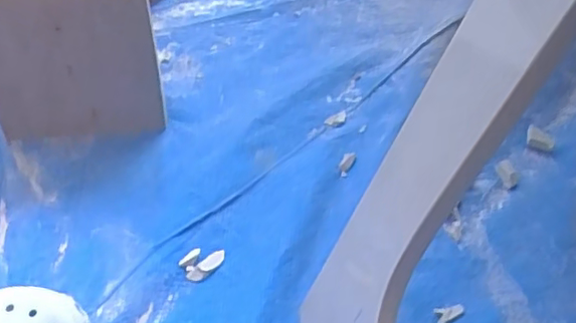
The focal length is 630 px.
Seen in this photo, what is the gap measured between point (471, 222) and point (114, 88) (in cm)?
43.6

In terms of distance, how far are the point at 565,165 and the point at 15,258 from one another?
656 millimetres

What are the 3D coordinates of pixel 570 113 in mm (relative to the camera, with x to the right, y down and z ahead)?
(381, -64, 869)

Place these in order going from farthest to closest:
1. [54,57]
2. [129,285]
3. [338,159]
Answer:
[338,159], [54,57], [129,285]

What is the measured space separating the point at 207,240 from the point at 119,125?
0.657 feet

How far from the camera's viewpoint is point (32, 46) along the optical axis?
2.264ft

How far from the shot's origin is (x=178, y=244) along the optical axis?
66.6 cm

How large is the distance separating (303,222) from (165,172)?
0.577ft

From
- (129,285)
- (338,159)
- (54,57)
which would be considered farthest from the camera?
(338,159)

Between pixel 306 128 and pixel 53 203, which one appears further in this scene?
pixel 306 128

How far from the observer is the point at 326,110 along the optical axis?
83.9 centimetres

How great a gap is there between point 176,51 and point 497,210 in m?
0.49

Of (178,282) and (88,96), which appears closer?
(178,282)

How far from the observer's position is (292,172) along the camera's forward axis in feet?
2.45

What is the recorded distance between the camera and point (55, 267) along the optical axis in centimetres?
64.5

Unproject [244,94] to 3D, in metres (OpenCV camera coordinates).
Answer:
(-0.059, -0.091, 0.859)

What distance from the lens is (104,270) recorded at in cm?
63.8

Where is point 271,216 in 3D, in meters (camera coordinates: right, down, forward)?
(-0.018, 0.061, 0.698)

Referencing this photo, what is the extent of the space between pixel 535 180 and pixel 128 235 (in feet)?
1.59

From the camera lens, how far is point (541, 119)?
0.85 meters

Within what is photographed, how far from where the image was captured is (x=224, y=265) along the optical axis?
2.151 feet

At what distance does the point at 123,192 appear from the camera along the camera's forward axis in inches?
28.34
